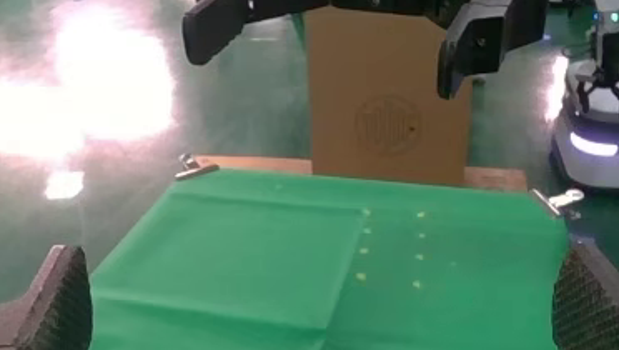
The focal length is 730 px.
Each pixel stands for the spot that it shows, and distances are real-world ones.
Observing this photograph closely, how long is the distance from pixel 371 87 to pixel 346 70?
0.08m

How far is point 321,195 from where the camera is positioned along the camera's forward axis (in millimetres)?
1116

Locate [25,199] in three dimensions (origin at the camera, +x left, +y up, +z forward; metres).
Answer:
(1.048, -0.090, 2.623)

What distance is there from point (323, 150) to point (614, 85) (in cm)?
85.5

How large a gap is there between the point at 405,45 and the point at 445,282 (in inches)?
41.74

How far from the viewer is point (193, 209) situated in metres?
1.07

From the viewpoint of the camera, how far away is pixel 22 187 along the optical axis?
2700 millimetres

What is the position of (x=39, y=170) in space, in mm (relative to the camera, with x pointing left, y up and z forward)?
(1062, 15, 2798)

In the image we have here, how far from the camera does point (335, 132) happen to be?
2009 mm

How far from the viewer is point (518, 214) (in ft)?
3.57

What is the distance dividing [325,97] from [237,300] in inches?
44.95

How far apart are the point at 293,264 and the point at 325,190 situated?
0.20m

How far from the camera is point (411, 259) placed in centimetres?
98.1

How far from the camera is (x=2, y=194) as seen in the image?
104.45 inches

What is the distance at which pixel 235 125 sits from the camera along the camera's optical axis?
3154 millimetres

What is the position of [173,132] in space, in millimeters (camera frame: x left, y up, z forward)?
(581, 177, 3090)

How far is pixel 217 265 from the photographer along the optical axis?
951mm
